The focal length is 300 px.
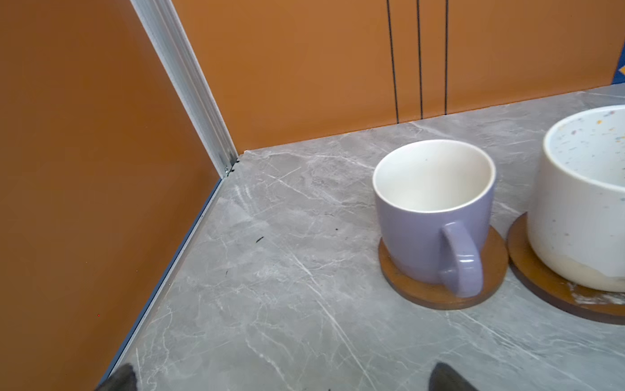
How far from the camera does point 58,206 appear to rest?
0.301m

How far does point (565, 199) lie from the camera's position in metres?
0.209

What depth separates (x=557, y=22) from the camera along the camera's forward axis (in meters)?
0.435

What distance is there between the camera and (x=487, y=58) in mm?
470

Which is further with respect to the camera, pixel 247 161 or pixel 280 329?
pixel 247 161

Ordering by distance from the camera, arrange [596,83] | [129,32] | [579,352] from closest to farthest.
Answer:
[579,352] < [129,32] < [596,83]

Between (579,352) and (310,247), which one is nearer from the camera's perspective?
(579,352)

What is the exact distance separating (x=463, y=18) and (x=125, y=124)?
1.600 ft

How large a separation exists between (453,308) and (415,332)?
0.121 ft

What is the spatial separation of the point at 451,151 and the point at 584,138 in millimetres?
87

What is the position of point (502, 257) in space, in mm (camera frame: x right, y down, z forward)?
(163, 51, 278)

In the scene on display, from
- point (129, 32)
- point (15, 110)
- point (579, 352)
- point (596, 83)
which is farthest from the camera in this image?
point (596, 83)

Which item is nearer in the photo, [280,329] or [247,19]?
[280,329]

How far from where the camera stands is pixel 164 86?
49.1 centimetres

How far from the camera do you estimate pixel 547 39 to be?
44.7 cm

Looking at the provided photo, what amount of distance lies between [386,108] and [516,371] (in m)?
0.402

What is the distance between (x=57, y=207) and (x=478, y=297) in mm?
419

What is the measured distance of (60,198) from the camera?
1.002ft

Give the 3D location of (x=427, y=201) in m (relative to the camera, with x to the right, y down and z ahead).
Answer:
(0.110, 0.006, 0.306)

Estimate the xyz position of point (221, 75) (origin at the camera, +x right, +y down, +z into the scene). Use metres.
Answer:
(-0.167, -0.201, 0.536)

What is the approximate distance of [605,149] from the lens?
0.249 m

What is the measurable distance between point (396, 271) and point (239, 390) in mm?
173

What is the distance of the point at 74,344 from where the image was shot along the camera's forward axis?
11.56 inches
